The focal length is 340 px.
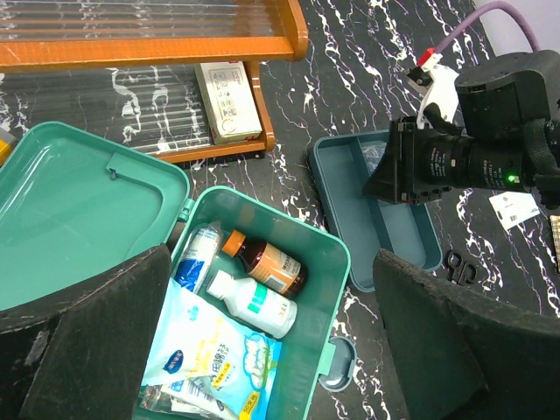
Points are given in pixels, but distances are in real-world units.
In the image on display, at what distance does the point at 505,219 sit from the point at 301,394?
1.610ft

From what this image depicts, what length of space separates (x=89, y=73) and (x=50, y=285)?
274 mm

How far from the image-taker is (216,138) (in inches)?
16.94

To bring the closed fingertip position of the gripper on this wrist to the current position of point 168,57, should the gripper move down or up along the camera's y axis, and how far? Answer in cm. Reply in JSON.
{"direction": "up", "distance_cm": 14.8}

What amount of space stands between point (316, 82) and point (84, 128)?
1.084 feet

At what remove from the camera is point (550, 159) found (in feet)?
0.89

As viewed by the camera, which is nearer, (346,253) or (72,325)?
(72,325)

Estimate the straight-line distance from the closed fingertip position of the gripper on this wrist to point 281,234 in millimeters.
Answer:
214

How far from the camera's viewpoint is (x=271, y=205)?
454mm

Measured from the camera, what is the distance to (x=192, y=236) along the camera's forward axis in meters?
0.38

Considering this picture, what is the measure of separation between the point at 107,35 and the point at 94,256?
0.605ft

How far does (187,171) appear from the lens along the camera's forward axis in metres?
0.43

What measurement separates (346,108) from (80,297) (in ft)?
1.67

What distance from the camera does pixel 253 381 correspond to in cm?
33.9

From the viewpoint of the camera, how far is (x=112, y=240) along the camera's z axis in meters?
0.30

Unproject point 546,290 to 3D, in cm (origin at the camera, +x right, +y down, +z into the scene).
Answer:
(46.2, 13.3, 57.3)

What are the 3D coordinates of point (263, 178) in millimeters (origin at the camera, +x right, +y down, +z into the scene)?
(-13, -45, 459)

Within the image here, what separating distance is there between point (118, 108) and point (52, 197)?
16.2cm

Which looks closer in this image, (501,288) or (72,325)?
(72,325)

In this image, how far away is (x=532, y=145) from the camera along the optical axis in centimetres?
27.8

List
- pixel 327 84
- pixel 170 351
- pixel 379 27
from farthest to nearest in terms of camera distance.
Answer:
pixel 379 27
pixel 327 84
pixel 170 351

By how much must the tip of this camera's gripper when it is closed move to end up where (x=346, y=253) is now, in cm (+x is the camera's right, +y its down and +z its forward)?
(7.2, 2.1, 18.2)

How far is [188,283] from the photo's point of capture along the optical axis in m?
0.36

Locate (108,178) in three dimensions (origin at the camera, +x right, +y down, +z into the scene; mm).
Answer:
(-154, -32, 318)

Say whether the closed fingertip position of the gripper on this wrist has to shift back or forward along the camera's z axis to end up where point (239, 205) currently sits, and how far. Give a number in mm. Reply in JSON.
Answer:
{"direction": "forward", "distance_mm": 184}

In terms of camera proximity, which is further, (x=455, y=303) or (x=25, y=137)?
(x=25, y=137)

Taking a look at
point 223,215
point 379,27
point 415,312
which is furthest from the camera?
point 379,27
